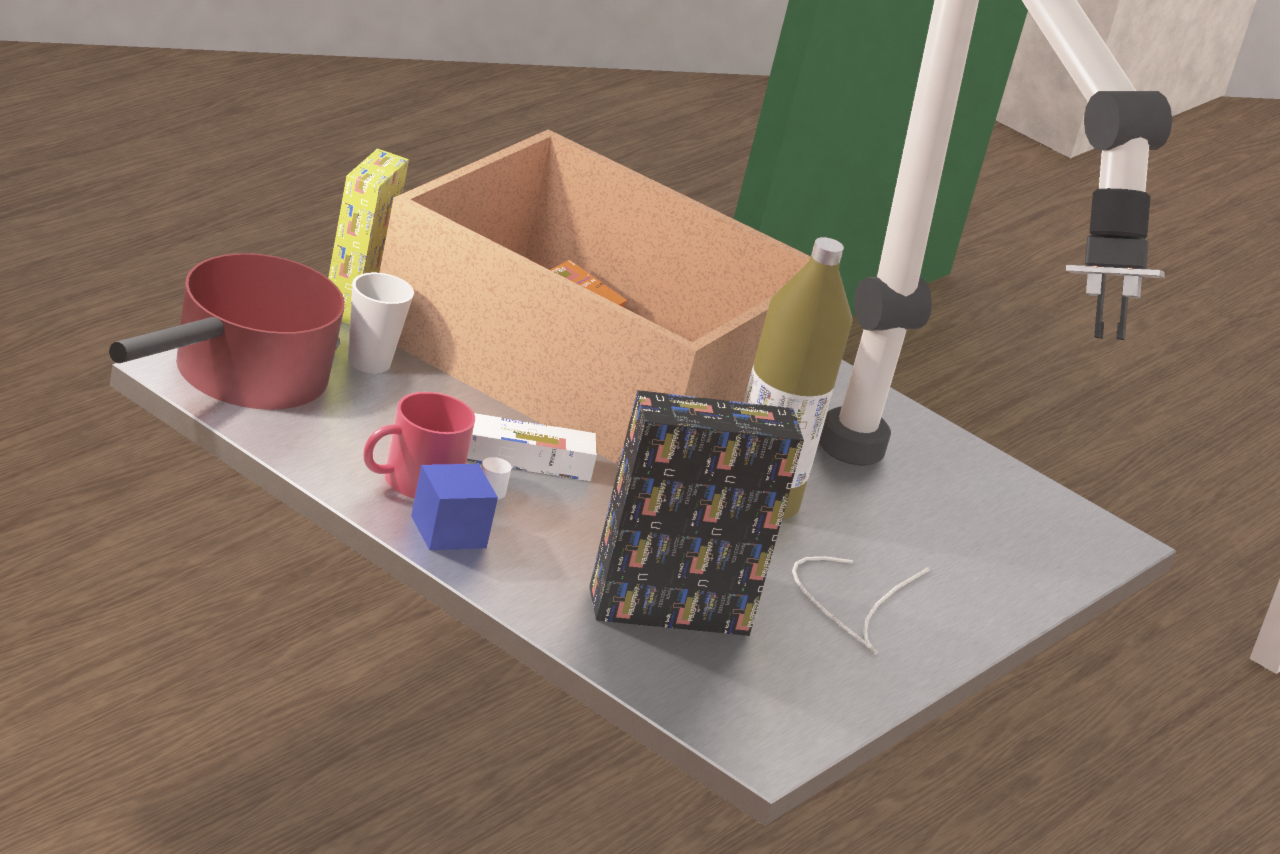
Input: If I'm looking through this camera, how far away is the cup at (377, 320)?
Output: ~330 cm
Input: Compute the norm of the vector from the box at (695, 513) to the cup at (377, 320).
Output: ~51 cm
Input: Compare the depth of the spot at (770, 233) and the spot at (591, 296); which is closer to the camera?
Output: The spot at (591, 296)
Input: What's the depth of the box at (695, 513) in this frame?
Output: ~296 cm
